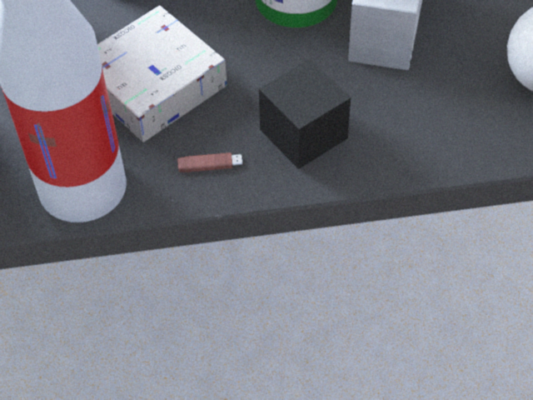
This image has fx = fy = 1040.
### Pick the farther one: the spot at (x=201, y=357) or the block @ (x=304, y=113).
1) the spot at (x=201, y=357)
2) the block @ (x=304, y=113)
1)

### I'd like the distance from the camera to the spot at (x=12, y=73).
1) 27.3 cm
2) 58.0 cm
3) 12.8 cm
2)

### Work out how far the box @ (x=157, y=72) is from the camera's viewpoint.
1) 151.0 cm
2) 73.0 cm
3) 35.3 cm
2)

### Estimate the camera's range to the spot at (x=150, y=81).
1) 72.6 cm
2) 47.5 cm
1)

